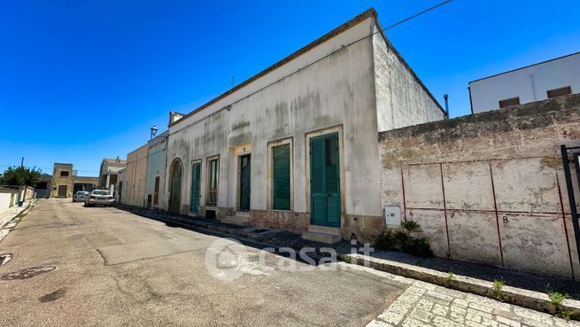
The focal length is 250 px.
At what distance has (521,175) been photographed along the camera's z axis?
4.38 metres

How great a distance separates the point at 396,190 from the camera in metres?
5.90

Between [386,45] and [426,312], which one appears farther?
[386,45]

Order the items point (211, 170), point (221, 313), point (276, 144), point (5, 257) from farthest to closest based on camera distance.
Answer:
point (211, 170) → point (276, 144) → point (5, 257) → point (221, 313)

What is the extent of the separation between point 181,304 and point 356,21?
26.4ft

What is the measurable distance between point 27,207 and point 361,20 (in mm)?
27078

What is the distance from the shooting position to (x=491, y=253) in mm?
4586

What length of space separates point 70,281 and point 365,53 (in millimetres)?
8159

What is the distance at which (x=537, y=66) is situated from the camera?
14367mm

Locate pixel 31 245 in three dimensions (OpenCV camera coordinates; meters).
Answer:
(-6.82, 2.15, 6.54)

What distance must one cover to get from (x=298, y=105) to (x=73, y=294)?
23.9 feet

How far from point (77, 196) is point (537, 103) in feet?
137

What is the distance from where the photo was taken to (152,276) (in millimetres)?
4148

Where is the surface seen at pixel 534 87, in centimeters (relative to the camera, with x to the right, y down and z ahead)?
(1420, -442, 1439)

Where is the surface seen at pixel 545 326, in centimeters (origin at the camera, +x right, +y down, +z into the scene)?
(285, 181, 276)

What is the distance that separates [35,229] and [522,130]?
1477cm

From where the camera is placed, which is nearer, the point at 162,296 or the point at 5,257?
the point at 162,296

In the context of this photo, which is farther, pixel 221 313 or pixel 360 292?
pixel 360 292

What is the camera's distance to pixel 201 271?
4.44 meters

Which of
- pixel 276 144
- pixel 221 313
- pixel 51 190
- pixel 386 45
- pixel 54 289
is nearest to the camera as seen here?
pixel 221 313

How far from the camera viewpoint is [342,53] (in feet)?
25.2

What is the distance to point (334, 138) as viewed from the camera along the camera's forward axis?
7535mm

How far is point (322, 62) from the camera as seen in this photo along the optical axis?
818 cm
